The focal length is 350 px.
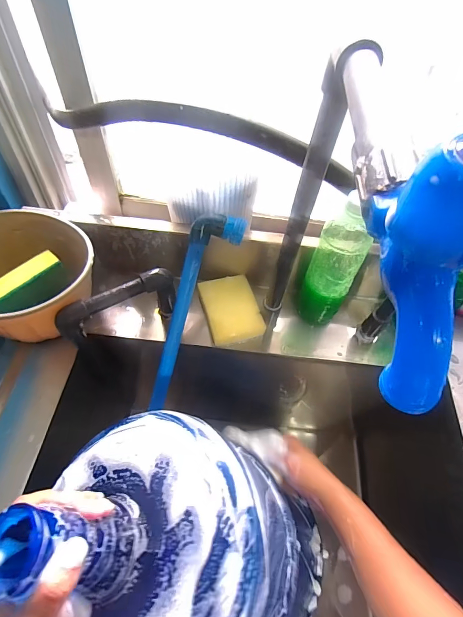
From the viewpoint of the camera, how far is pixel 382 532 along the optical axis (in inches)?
14.56

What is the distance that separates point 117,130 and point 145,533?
53.2 cm

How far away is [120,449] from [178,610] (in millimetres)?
142

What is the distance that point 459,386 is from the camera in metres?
0.483

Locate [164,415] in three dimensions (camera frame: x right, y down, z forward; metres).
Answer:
(-0.076, 0.120, 0.391)

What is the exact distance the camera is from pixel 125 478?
332 millimetres

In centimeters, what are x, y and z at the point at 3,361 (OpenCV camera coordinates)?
(-30.4, 7.1, 46.4)

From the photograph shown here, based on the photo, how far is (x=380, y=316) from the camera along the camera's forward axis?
1.545ft

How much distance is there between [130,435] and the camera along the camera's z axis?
36.3 cm

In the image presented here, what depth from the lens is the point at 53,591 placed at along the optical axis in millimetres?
220

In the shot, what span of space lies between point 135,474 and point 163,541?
0.214 ft

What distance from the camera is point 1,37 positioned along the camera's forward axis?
1.377 feet

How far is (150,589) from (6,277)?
1.279ft

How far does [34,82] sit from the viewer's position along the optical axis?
19.15 inches

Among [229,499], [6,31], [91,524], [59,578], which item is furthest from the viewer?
[6,31]

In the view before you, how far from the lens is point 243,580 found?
27.9cm

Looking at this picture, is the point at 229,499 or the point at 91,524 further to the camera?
the point at 229,499

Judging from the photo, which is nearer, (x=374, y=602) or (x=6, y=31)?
(x=374, y=602)

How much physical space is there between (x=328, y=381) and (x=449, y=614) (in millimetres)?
535

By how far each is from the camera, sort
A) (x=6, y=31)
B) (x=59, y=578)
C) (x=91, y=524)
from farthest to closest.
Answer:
1. (x=6, y=31)
2. (x=91, y=524)
3. (x=59, y=578)

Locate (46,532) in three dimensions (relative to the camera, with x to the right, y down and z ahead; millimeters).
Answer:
(-123, 149, 231)

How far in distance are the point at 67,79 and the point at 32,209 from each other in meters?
0.176

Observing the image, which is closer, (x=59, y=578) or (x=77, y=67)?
(x=59, y=578)
